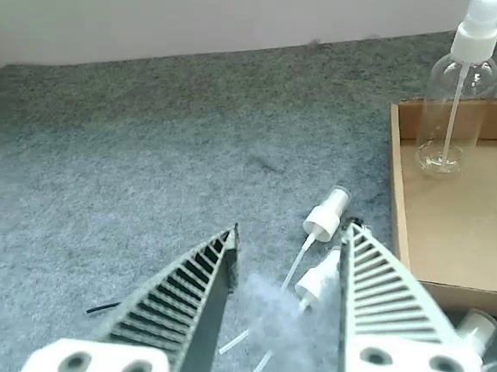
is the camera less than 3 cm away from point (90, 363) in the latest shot Nope.
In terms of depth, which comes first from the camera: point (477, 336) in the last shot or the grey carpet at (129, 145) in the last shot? Point (477, 336) in the last shot.
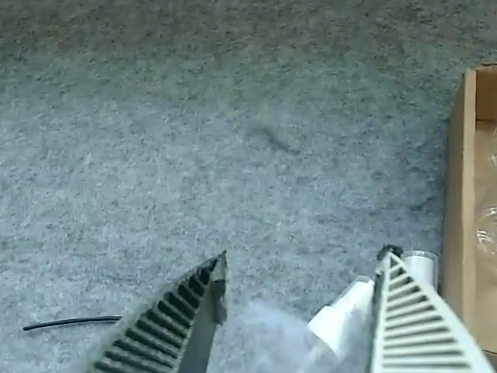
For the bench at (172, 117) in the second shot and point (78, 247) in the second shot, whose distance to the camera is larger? The bench at (172, 117) in the second shot.
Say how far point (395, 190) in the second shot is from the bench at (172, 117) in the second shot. 15.5 cm.
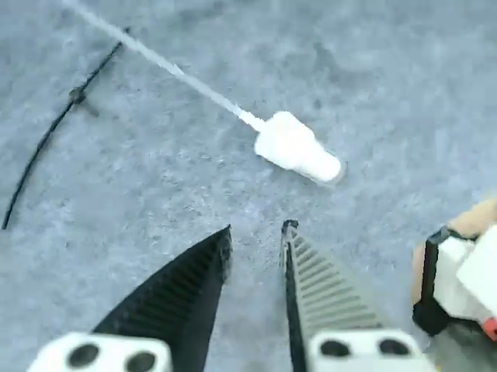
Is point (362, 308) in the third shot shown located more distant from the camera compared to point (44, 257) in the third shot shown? Nope.
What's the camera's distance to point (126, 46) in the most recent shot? 14.0 cm.
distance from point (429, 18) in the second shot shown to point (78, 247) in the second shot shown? 28.9 cm.
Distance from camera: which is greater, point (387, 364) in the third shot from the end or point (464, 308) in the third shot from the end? Point (464, 308) in the third shot from the end.
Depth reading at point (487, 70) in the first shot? 23.6 cm.
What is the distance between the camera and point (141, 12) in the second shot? 36.3 cm.
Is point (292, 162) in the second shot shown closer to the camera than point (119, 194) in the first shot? Yep.
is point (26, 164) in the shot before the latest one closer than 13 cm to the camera Nope.
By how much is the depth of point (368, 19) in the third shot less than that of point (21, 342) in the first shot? 13.5 cm.
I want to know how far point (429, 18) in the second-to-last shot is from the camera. 32.4 cm.
